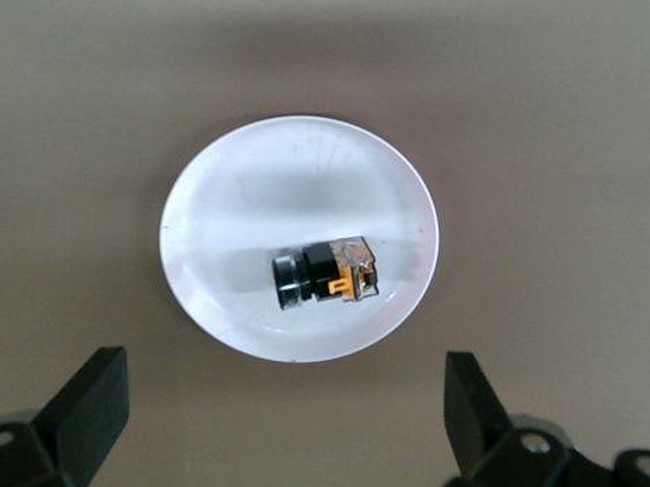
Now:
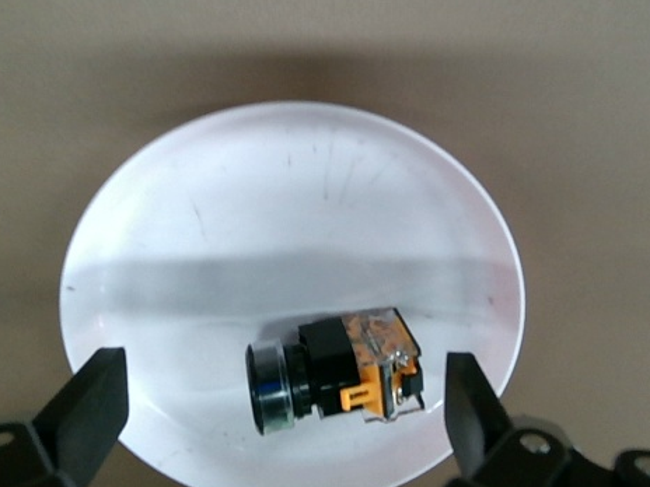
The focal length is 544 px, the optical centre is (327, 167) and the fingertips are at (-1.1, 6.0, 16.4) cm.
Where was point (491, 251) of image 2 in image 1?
[420, 201]
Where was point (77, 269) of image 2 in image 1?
[169, 216]
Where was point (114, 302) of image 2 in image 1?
[189, 236]
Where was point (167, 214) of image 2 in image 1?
[220, 182]
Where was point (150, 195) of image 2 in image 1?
[210, 170]
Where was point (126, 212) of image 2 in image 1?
[196, 181]
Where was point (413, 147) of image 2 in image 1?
[370, 140]
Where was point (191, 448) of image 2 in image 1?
[237, 327]
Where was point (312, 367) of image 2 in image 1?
[312, 269]
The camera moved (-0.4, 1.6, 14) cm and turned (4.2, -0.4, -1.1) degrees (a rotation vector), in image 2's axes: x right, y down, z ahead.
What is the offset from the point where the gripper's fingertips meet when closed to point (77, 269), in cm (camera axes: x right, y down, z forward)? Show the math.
Same point in image 1: (169, 216)
Lens distortion: small
Without the rotation = (169, 216) rotated by (-4.2, 0.4, 1.1) degrees = (170, 253)
Disparity in x = 170 - 77 = 93 px
Pixels from centre = 170 - 327 = -157 px
Depth = (focal length × move right - pixels from centre × move ahead) / disparity = (544 × (-0.4) - (-157) × 14) / 93 = (-217.6 - (-2198)) / 93 = 1980.4 / 93 = 21.3 cm
Right of the camera = (x - centre x) × depth / focal length = (77 - 327) × 21.3 / 544 = -9.8 cm
Down from the camera = (y - centre y) × depth / focal length = (269 - 167) × 21.3 / 544 = 4.0 cm
From the fingertips = (right, down, depth) - fingertips = (-9.8, 4.0, 21.3) - (-1.1, 6.0, 16.4) = (-8.7, -2.0, 4.9) cm
Between the fingers? no
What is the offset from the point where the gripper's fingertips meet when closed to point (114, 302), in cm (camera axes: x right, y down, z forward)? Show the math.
Same point in image 1: (189, 236)
Lens distortion: small
Without the rotation = (189, 236) rotated by (-4.2, 0.4, 1.1) degrees = (190, 274)
Disparity in x = 190 - 114 = 76 px
Pixels from centre = 190 - 327 = -137 px
Depth = (focal length × move right - pixels from centre × move ahead) / disparity = (544 × (-0.4) - (-137) × 14) / 76 = (-217.6 - (-1918)) / 76 = 1700.4 / 76 = 22.4 cm
Right of the camera = (x - centre x) × depth / focal length = (114 - 327) × 22.4 / 544 = -8.8 cm
Down from the camera = (y - centre y) × depth / focal length = (302 - 167) × 22.4 / 544 = 5.6 cm
From the fingertips = (right, down, depth) - fingertips = (-8.8, 5.6, 22.4) - (-1.1, 6.0, 16.4) = (-7.7, -0.4, 6.0) cm
Between the fingers? no
